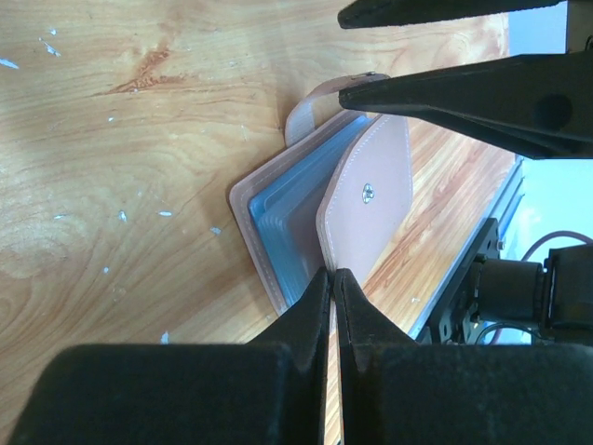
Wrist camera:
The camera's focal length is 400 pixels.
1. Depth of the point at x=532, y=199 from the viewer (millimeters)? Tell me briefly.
Roughly 619 mm.
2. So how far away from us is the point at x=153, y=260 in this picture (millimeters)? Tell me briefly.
Approximately 133 mm.
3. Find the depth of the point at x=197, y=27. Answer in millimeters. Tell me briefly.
It's 141 mm away.
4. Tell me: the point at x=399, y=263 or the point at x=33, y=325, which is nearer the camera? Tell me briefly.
The point at x=33, y=325, it seems.
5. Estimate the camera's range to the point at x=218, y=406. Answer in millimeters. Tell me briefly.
Somewhere near 32 mm.
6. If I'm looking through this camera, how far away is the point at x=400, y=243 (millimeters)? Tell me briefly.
Approximately 269 mm.
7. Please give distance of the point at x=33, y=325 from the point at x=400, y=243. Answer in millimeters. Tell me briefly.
212 mm or so.
